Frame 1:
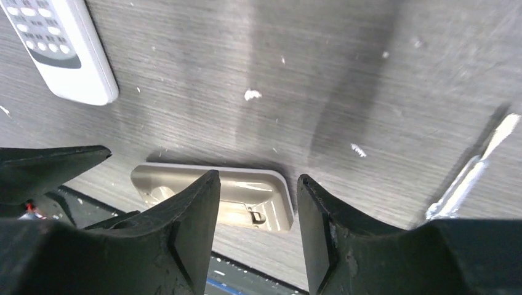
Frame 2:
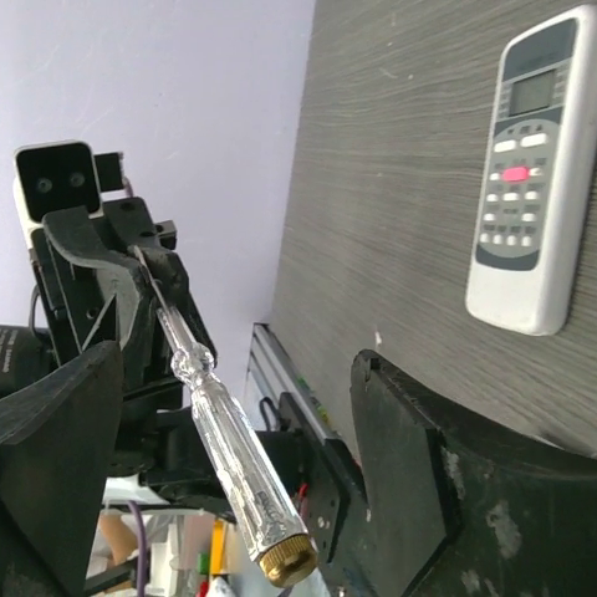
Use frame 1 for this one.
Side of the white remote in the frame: left.
